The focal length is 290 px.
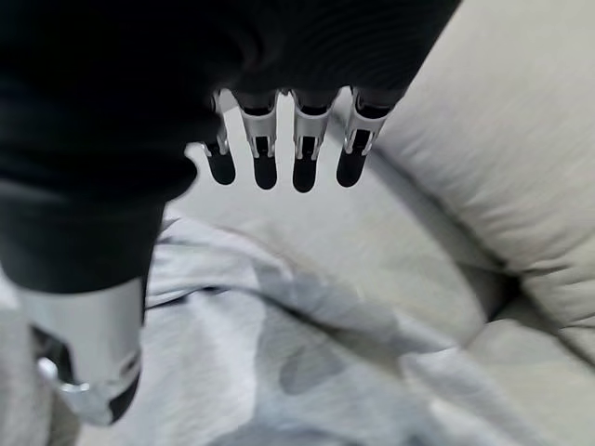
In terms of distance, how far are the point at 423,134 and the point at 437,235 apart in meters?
0.13

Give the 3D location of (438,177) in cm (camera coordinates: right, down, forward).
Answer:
(16.4, -6.4, 31.3)

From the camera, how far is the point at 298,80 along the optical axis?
73 millimetres

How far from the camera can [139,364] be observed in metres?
0.07

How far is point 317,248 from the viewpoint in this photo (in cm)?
33.7

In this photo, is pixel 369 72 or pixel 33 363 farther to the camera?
pixel 33 363

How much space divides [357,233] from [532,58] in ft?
0.72

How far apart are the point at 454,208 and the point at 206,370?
0.31 meters

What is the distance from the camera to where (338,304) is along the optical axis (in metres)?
0.18

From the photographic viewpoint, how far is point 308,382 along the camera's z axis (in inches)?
5.06

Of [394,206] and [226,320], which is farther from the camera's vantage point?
[394,206]

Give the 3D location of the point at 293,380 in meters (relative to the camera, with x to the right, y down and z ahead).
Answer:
(0.004, 0.064, 0.131)

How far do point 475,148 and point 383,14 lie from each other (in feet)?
0.93

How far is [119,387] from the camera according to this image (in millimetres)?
68

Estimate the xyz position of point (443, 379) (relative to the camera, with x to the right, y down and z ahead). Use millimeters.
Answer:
(96, 85, 176)

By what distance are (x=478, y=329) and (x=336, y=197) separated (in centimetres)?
26.1

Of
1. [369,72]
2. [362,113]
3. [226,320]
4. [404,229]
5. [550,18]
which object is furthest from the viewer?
[404,229]

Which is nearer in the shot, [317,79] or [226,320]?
[317,79]

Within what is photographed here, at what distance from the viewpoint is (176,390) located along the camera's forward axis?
13.1cm

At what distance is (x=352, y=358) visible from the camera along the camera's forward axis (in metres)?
0.13

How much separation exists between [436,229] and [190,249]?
0.31 m

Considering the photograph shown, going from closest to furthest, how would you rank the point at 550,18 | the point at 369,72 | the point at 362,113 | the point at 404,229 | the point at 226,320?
the point at 369,72 → the point at 362,113 → the point at 226,320 → the point at 550,18 → the point at 404,229

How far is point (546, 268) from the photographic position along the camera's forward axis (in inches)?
11.40
